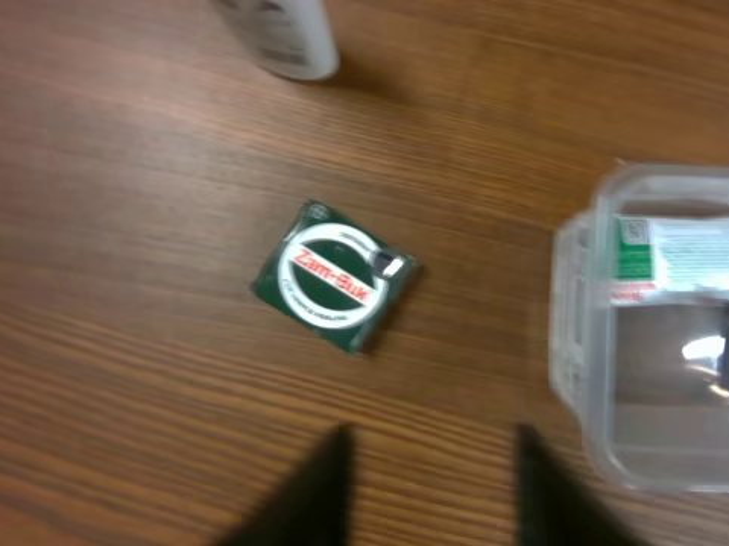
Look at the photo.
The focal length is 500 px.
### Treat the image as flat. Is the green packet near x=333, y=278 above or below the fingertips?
above

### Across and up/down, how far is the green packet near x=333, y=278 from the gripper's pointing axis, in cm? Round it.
left: 6 centimeters and down: 5 centimeters

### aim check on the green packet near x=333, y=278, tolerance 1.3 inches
no

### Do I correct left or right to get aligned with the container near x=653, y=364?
right

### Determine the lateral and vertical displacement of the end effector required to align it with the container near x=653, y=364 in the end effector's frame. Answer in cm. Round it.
right: 13 centimeters and down: 11 centimeters

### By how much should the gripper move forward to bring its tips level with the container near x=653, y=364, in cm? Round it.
17 centimeters

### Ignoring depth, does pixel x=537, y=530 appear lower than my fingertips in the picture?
yes

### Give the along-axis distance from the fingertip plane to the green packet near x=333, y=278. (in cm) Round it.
16 centimeters

